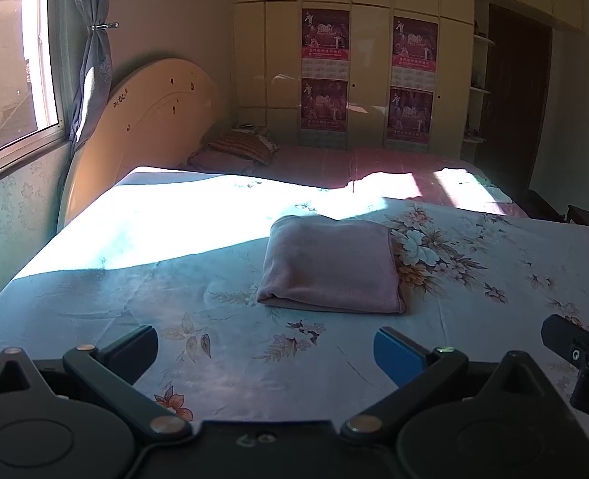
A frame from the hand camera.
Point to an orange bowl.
I can't answer that: there isn't an orange bowl in the photo.
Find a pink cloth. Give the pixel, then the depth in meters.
[331, 265], 0.6 metres
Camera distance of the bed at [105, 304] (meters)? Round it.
0.5 metres
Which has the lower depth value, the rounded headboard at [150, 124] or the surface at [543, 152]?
the rounded headboard at [150, 124]
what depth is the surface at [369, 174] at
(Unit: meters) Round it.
1.8 metres
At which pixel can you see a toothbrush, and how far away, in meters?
There isn't a toothbrush in this view.
